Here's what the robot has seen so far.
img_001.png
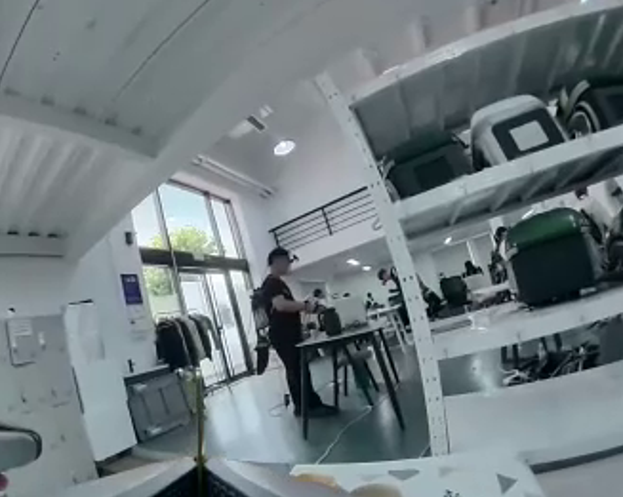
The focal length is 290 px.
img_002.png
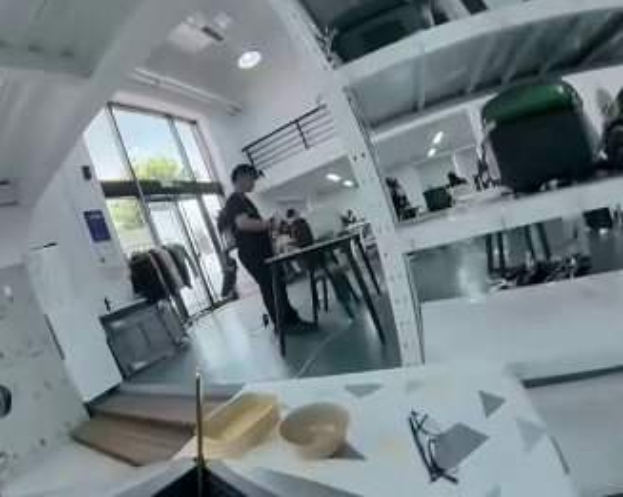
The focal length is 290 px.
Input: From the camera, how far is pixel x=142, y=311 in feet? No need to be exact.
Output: I'd estimate 9 feet.
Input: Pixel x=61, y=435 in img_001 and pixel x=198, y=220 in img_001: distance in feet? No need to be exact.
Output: The distance is about 15 feet.
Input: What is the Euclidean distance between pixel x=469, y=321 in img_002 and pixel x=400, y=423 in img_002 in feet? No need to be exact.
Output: Around 2 feet, point to point.
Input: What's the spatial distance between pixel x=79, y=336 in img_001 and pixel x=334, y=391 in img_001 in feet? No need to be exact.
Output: Just about 9 feet.
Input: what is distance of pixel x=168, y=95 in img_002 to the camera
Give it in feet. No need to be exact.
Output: That's 17 feet.
